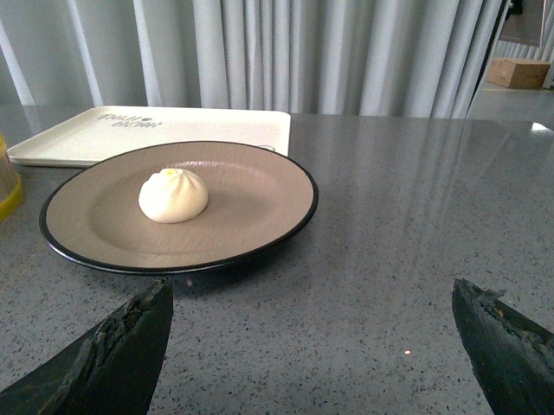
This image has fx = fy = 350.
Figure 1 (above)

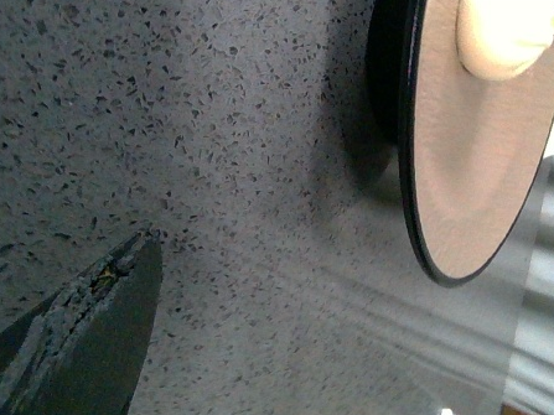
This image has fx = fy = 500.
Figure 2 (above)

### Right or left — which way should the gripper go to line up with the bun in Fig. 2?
right

